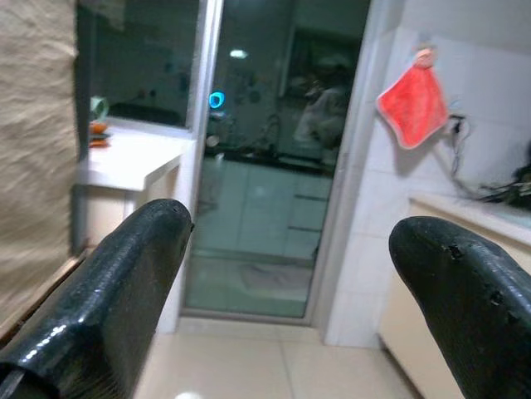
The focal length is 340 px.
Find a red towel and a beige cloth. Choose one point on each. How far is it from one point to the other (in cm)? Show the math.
Red towel: pixel (411, 105), depth: about 113.7 cm
Beige cloth: pixel (37, 33), depth: about 36.6 cm
Offset across the image: about 76.9 cm
Depth offset = 113.7 - 36.6 = 77.1 cm
Straight-line distance = sqrt(offset across the image^2 + depth offset^2) = sqrt(76.9^2 + 77.1^2) = 108.9 cm
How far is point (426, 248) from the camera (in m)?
0.08
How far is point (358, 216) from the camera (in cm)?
128.1
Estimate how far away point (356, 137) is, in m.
1.30
